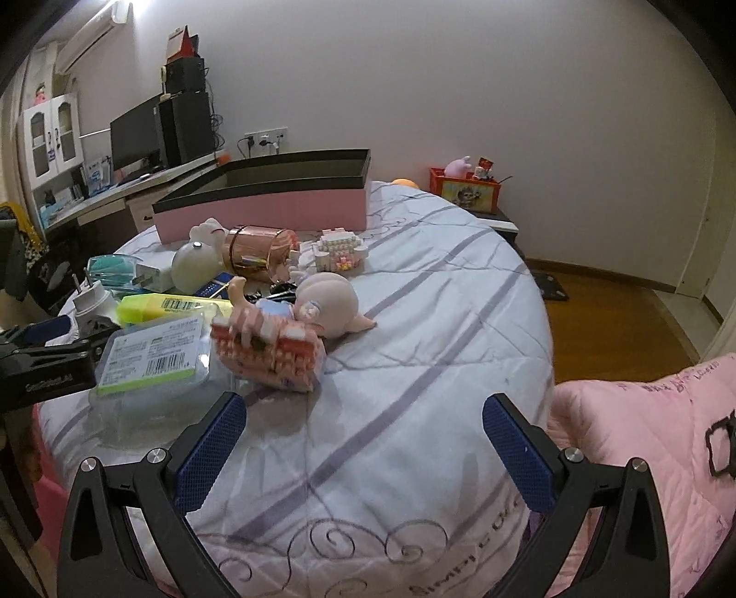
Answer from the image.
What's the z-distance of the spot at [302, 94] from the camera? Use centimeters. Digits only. 105.1
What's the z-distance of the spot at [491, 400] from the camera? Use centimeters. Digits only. 10.4
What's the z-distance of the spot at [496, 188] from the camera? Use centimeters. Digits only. 110.8
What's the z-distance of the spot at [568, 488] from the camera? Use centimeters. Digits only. 4.9
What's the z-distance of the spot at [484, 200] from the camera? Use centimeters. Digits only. 115.2
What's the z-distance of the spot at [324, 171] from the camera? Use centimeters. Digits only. 44.5
